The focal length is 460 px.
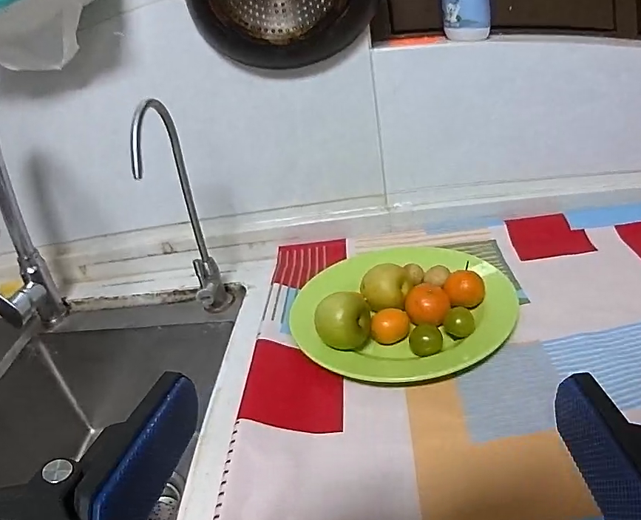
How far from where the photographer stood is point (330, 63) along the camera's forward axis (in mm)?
502

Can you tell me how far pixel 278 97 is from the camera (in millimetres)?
526

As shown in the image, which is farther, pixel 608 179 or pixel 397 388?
pixel 608 179

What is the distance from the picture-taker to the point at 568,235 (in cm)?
51.1

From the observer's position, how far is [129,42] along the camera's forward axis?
495mm

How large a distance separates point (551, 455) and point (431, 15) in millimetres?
529

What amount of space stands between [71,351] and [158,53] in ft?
1.284

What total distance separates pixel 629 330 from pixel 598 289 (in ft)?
0.247

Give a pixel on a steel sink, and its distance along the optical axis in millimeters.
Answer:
[12, 398], 448 millimeters

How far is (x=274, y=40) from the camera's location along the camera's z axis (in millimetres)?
459

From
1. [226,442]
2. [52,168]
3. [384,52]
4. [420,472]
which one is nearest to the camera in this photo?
[420,472]

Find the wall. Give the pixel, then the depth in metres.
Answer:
[283, 123], 0.542 metres

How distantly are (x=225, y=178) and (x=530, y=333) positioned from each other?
412mm

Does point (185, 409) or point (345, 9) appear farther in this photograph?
point (345, 9)

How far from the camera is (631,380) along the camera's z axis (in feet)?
0.983

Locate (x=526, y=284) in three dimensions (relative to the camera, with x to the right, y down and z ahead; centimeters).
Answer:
(21.7, 2.7, 44.8)

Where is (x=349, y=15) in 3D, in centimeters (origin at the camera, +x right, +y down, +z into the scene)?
(2.5, -26.6, 44.5)

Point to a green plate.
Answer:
[486,339]

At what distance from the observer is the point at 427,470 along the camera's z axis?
0.279 meters

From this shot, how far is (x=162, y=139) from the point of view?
0.558m
